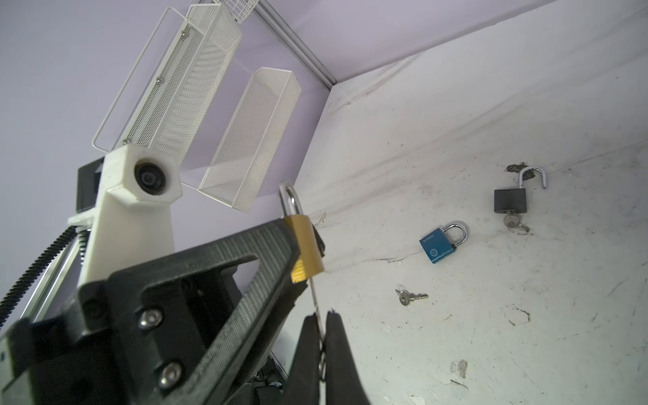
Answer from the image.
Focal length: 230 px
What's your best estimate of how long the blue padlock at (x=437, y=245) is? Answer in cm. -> 6.3
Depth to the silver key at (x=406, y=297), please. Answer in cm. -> 34.5
